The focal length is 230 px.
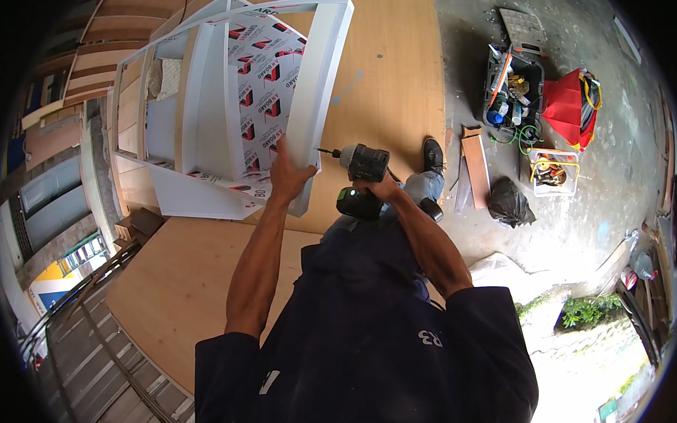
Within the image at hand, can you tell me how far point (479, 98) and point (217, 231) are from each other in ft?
6.395

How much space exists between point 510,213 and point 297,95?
43.64 inches

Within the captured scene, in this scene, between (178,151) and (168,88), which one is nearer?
(168,88)

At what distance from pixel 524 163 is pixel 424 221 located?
0.988 metres

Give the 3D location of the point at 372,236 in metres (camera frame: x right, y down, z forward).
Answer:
(0.074, 0.053, 0.486)

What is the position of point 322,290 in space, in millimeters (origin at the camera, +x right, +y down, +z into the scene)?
(-28, 130, 358)

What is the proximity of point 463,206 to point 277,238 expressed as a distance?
1.121m

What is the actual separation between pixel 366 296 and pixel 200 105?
69.9 cm

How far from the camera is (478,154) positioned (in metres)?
1.022

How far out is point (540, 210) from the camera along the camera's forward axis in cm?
97.5

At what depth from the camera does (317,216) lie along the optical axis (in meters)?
1.500

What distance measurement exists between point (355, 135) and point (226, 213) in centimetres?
79.6

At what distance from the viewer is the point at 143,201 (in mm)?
1638

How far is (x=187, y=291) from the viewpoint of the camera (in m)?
1.103

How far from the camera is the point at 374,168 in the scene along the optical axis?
43.3cm

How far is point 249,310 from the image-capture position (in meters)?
0.315

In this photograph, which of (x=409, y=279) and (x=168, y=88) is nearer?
(x=409, y=279)

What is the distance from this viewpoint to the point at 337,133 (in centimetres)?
120.9

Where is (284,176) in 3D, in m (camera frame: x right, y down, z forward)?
(-0.112, -0.074, 0.459)

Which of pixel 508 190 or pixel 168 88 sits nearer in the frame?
pixel 168 88

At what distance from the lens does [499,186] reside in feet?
3.358

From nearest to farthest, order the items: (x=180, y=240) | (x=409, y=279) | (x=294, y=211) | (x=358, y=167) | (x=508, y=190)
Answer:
(x=409, y=279) < (x=358, y=167) < (x=294, y=211) < (x=508, y=190) < (x=180, y=240)

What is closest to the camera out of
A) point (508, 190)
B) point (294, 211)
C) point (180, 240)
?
point (294, 211)
